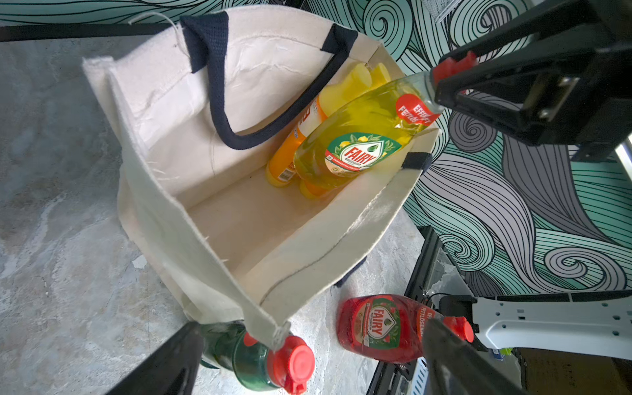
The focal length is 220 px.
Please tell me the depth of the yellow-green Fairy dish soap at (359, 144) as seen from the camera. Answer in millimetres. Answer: 230 mm
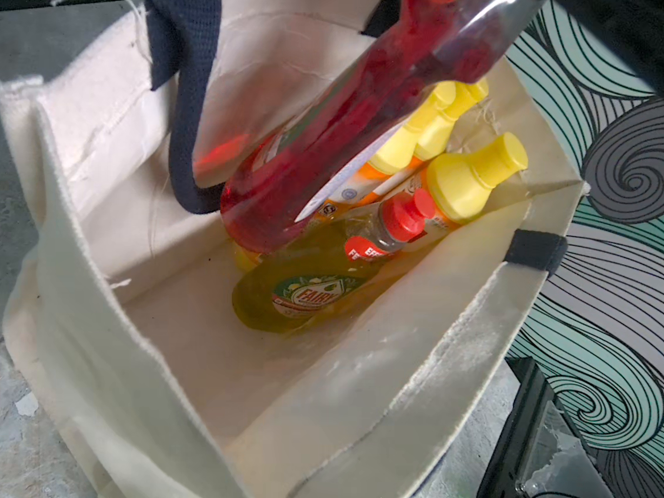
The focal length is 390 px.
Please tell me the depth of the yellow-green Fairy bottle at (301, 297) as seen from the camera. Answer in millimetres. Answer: 339 mm
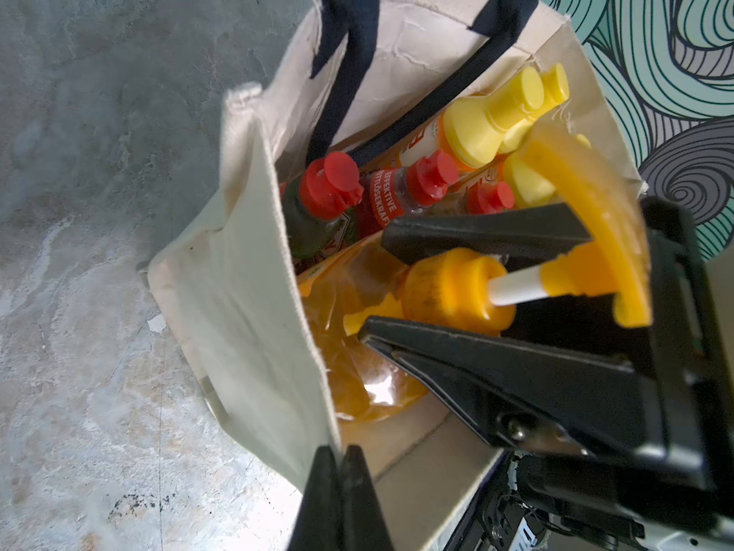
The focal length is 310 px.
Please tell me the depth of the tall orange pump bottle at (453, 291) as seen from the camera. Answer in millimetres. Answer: 113 mm
